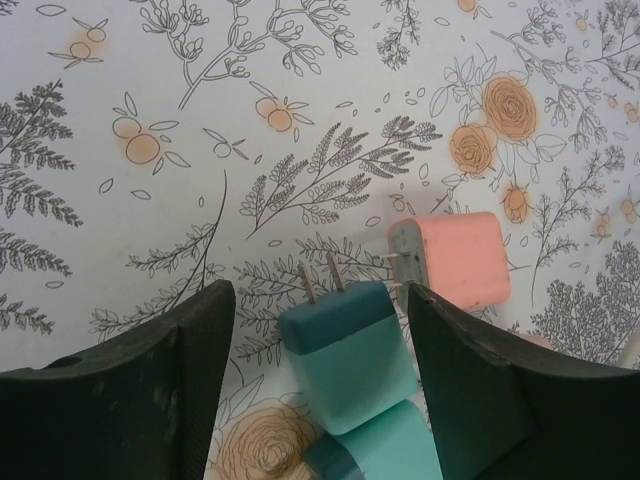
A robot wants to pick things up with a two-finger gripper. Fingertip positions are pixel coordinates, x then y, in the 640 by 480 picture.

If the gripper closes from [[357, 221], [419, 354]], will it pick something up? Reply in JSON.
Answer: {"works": false, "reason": "slips"}

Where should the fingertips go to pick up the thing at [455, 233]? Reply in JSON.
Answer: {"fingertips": [[432, 191], [441, 335]]}

